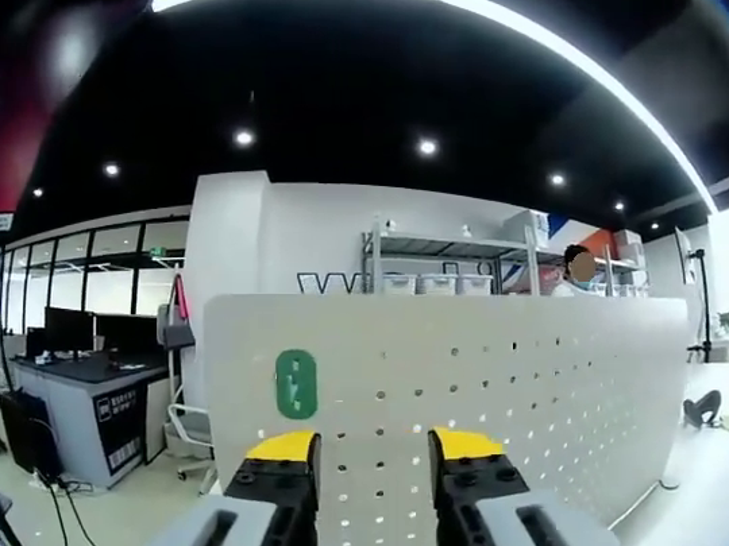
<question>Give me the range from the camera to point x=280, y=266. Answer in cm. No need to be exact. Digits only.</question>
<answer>258</answer>
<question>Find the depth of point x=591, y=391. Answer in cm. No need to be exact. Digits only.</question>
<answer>19</answer>
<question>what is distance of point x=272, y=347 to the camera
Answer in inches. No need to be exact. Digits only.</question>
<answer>6</answer>
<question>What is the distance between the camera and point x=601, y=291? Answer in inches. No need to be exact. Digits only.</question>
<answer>100</answer>
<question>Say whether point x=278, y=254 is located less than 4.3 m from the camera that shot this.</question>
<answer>yes</answer>
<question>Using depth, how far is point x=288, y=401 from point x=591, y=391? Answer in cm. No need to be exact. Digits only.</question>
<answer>27</answer>
